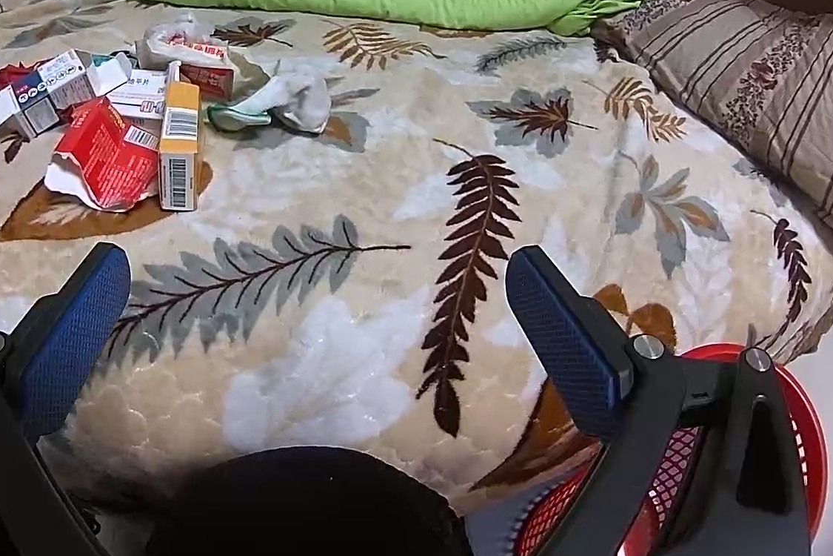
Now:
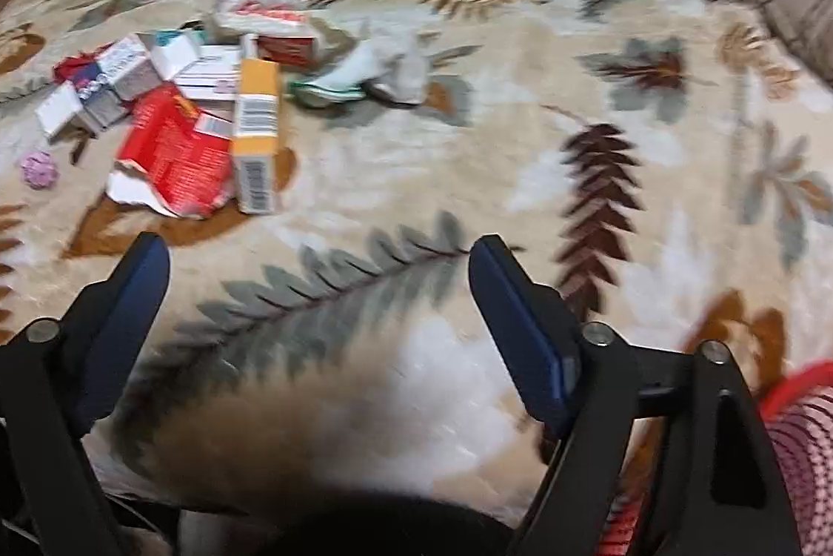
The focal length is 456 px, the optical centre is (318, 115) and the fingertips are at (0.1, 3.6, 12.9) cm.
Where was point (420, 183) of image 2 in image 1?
[319, 194]
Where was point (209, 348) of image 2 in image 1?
[131, 320]
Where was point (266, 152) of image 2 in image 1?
[190, 153]
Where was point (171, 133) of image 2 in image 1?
[103, 137]
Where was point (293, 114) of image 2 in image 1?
[208, 135]
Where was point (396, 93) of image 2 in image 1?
[301, 122]
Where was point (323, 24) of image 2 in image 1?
[241, 59]
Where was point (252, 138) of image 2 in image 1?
[178, 140]
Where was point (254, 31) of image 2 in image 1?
[180, 59]
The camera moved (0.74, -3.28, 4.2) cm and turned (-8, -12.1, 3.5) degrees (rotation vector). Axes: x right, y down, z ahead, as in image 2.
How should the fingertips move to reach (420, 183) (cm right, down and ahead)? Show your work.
Same point in image 1: (319, 194)
Lens distortion: small
Without the rotation = (319, 194) rotated by (8, 12.1, -3.5) degrees = (419, 127)
Disparity in y = 127 - 183 = -56 px
Pixels from centre = 127 - 115 = 12 px
Depth = (focal length * move down - pixels from centre * move ahead) / disparity = (456 * (-3.28) - 12 * 4.2) / (-56) = (-1495.68 - 50.4) / (-56) = -1546.08 / (-56) = 27.6 cm
Right of the camera = (x - centre x) * depth / focal length = (420 - 318) * 27.6 / 456 = 6.2 cm
Down from the camera = (y - centre y) * depth / focal length = (183 - 115) * 27.6 / 456 = 4.1 cm
From the fingertips = (right, down, depth) - fingertips = (6.2, 4.1, 27.6) - (0.1, 3.6, 12.9) = (6.1, 0.5, 14.7) cm
Between the fingers? no
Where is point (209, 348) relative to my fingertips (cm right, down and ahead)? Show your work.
Same point in image 1: (131, 320)
Lens distortion: significant, but it mostly cancels in the depth
Without the rotation = (131, 320) rotated by (8, 12.1, -3.5) degrees = (252, 245)
Disparity in y = 245 - 348 = -103 px
Pixels from centre = 245 - 115 = 130 px
Depth = (focal length * move down - pixels from centre * move ahead) / disparity = (456 * (-3.28) - 130 * 4.2) / (-103) = (-1495.68 - 546) / (-103) = -2041.68 / (-103) = 19.8 cm
Right of the camera: about -5.4 cm
Down from the camera: about 11.4 cm
From the fingertips = (right, down, depth) - fingertips = (-5.4, 11.4, 19.8) - (0.1, 3.6, 12.9) = (-5.5, 7.8, 6.9) cm
Between the fingers? no
